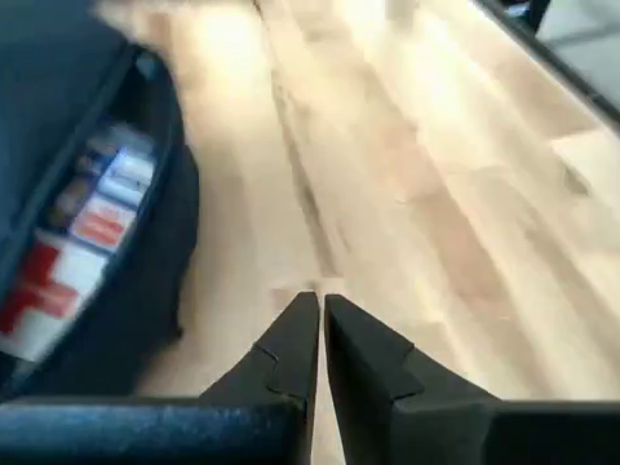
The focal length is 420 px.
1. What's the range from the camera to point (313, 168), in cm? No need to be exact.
~31 centimetres.
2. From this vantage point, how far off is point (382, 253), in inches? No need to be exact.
~10 inches.
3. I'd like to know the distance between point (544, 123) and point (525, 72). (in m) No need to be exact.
~0.07 metres.
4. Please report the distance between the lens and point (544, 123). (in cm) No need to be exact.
~33 centimetres.
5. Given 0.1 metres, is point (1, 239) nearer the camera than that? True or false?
False.
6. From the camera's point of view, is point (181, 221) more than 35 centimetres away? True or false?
False.
